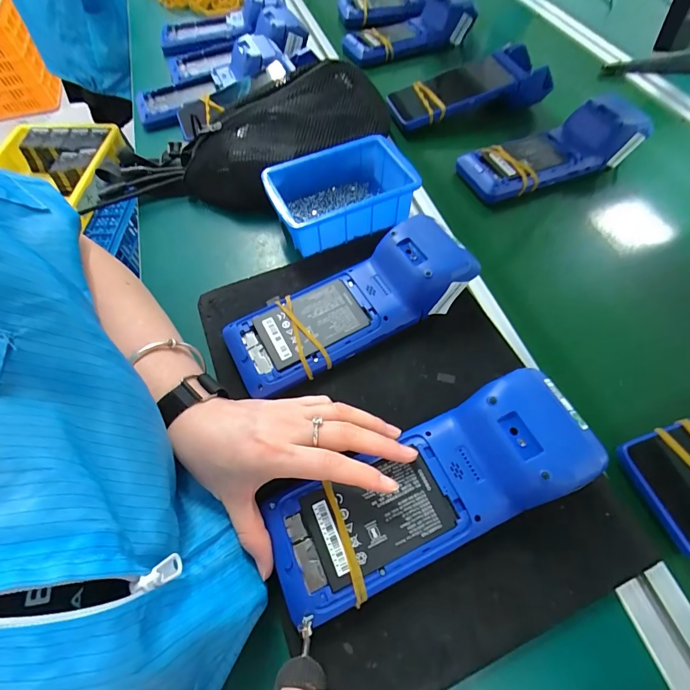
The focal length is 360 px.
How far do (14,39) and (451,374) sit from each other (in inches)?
81.83

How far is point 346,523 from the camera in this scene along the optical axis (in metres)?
0.24

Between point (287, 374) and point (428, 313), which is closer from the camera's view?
point (287, 374)

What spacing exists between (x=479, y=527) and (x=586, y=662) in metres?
0.10

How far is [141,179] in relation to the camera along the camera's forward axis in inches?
16.95

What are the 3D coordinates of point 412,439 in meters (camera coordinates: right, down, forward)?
(0.050, 0.070, 0.267)

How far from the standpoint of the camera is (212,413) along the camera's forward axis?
25.2cm

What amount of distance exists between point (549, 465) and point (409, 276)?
0.18 meters

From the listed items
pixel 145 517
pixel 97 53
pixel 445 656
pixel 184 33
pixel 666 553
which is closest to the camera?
pixel 145 517

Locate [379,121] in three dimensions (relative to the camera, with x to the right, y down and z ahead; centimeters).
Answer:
(4.5, -29.1, 47.1)

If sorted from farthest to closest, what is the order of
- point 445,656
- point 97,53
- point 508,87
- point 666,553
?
point 97,53 → point 508,87 → point 666,553 → point 445,656

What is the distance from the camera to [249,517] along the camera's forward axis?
0.772 ft

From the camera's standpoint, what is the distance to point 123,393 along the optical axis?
19.1 cm

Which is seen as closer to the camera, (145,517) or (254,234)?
(145,517)

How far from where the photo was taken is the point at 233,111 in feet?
1.29

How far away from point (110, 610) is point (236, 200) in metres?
0.40

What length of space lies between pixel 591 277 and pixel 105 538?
1062 millimetres

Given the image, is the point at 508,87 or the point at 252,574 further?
the point at 508,87

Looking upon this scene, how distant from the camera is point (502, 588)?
0.780 feet

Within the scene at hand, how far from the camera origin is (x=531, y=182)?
0.43 metres

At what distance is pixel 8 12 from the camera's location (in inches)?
51.78

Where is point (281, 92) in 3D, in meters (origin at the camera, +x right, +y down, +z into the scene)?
(-0.073, -0.291, 0.416)
